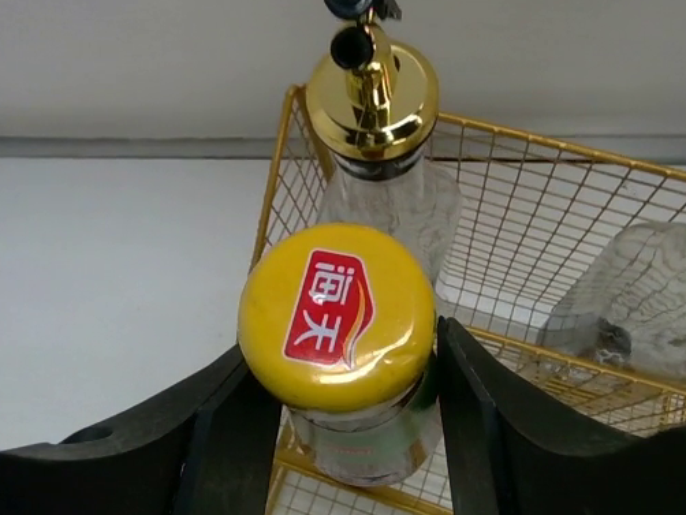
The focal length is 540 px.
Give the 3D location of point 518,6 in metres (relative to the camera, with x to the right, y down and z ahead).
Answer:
(0.114, -0.164, 0.344)

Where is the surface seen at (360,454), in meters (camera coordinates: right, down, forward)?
(0.004, 0.050, 0.136)

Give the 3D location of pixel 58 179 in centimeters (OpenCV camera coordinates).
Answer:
(-26.9, -7.4, 52.9)

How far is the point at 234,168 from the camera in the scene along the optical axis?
1.648 ft

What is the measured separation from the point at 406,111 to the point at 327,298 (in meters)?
0.06

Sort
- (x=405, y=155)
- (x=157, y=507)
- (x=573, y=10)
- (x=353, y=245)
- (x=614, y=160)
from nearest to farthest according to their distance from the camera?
(x=157, y=507), (x=353, y=245), (x=405, y=155), (x=614, y=160), (x=573, y=10)

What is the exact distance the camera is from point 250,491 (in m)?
0.11

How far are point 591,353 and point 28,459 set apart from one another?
238 mm

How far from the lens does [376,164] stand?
149 mm

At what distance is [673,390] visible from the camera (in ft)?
0.66

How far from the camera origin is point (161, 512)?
66 mm

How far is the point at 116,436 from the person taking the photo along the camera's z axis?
74 millimetres

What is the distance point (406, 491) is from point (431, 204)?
0.26 m

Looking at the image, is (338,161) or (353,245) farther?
(338,161)

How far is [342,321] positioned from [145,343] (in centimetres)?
39.6

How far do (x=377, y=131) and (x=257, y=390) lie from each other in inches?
2.80

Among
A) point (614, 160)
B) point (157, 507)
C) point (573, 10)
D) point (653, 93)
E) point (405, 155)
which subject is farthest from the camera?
point (653, 93)

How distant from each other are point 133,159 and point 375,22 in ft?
1.51

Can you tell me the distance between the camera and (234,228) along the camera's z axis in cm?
48.1

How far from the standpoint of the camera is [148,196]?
507 millimetres

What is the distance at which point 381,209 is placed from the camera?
7.15 inches

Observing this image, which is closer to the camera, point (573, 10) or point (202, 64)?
point (573, 10)

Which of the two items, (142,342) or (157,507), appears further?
(142,342)
